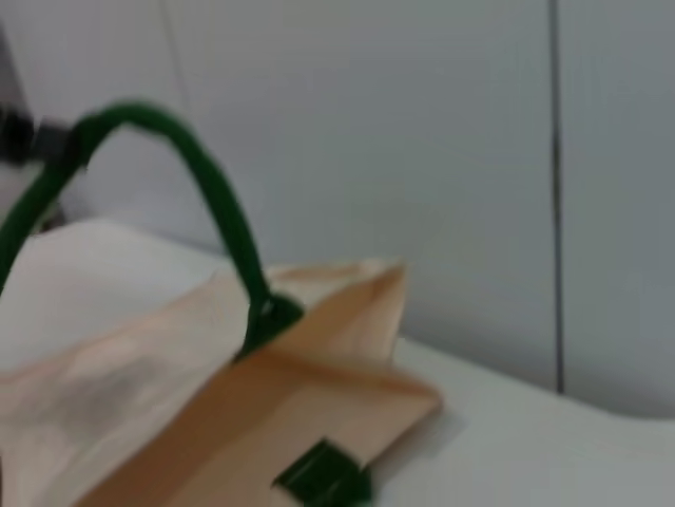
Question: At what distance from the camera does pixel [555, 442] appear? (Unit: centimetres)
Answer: 37.4

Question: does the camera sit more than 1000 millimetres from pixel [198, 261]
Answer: No.

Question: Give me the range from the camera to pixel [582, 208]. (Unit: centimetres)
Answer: 39.4

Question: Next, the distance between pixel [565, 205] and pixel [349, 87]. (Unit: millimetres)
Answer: 198

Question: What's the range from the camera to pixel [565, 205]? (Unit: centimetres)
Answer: 40.2

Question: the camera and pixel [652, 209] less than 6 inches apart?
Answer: No.

